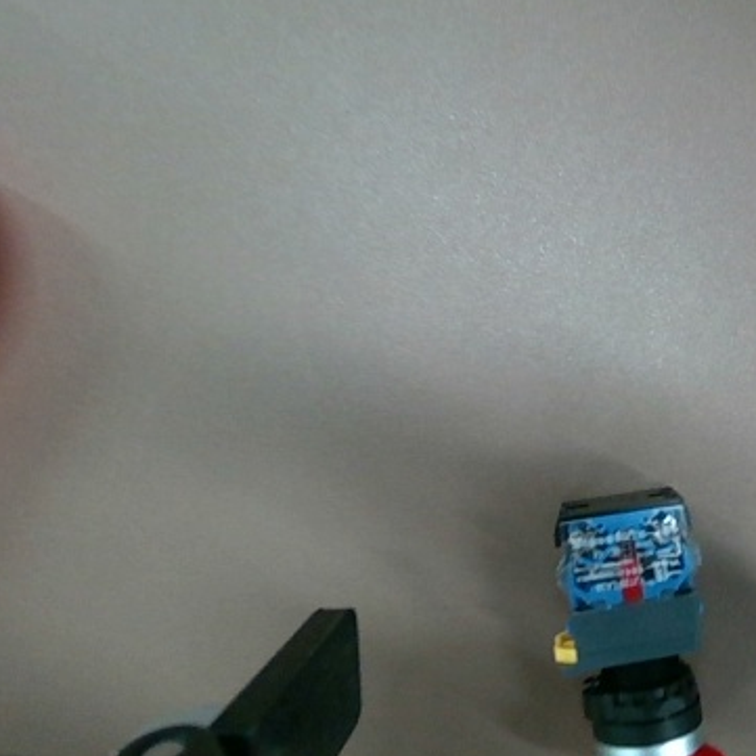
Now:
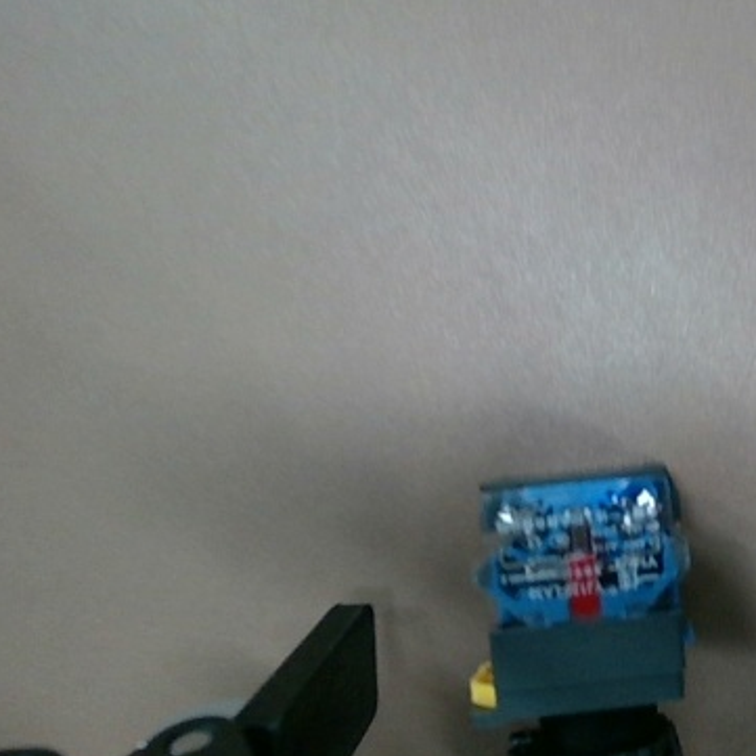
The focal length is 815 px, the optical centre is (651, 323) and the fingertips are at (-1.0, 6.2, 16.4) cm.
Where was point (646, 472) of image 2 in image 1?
[669, 503]
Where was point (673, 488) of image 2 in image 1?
[686, 511]
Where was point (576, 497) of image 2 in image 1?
[624, 522]
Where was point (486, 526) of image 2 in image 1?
[562, 541]
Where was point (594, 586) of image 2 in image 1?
[639, 580]
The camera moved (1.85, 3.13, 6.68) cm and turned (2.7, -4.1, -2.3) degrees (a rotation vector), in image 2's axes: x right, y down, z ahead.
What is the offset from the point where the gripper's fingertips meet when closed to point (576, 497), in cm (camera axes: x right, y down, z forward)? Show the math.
Same point in image 1: (624, 522)
Lens distortion: small
With the camera's turn undone = (624, 522) rotated by (-2.7, 4.1, 2.3) degrees = (674, 563)
Disparity in x = 674 - 576 = 98 px
Pixels from centre = 674 - 651 = 23 px
Depth = (focal length · move right - pixels from centre · move ahead) / disparity = (815 · 1.85 - 23 · 6.68) / 98 = (1507.75 - 153.64) / 98 = 1354.11 / 98 = 13.8 cm
Right of the camera = (x - centre x) · depth / focal length = (576 - 651) · 13.8 / 815 = -1.3 cm
Down from the camera = (y - centre y) · depth / focal length = (497 - 323) · 13.8 / 815 = 2.9 cm
Offset = (right, down, depth) - fingertips = (-1.3, 2.9, 13.8) - (-1.0, 6.2, 16.4) = (-0.3, -3.3, -2.6) cm
Is that point where the fingertips would close? no
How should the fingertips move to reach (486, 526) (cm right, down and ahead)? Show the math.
Same point in image 1: (562, 541)
Lens distortion: small
With the camera's turn undone = (562, 541) rotated by (-2.7, 4.1, 2.3) degrees = (610, 579)
Disparity in x = 610 - 486 = 124 px
Pixels from centre = 610 - 651 = -41 px
Depth = (focal length · move right - pixels from centre · move ahead) / disparity = (815 · 1.85 - (-41) · 6.68) / 124 = (1507.75 - (-273.88)) / 124 = 1781.63 / 124 = 14.4 cm
Right of the camera = (x - centre x) · depth / focal length = (486 - 651) · 14.4 / 815 = -2.9 cm
Down from the camera = (y - centre y) · depth / focal length = (526 - 323) · 14.4 / 815 = 3.6 cm
Offset = (right, down, depth) - fingertips = (-2.9, 3.6, 14.4) - (-1.0, 6.2, 16.4) = (-1.9, -2.6, -2.0) cm
Is that point where the fingertips would close? no
